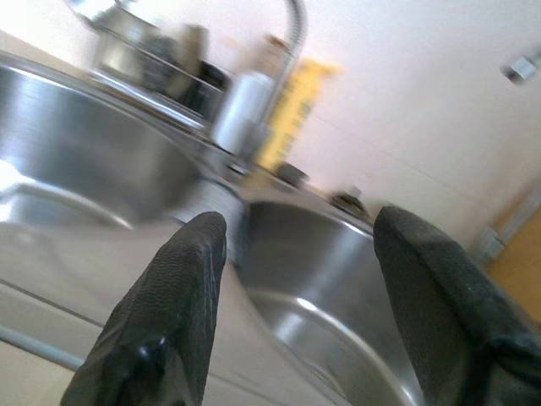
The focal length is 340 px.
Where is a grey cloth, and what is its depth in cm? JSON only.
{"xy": [444, 296], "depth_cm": 6.3}
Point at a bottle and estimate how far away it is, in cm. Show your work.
Location: (299, 95)
Edges: (259, 164), (320, 63)
Size in pixels = sqrt((320 - 259)**2 + (164 - 63)**2) = 118 px
Real size ~ 18.4 cm
Depth = focal length * real size / size in pixels = 340 * 18.4 / 118 = 53.0 cm
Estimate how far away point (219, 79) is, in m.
0.532
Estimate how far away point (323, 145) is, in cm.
59.7
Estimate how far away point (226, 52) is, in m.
0.554
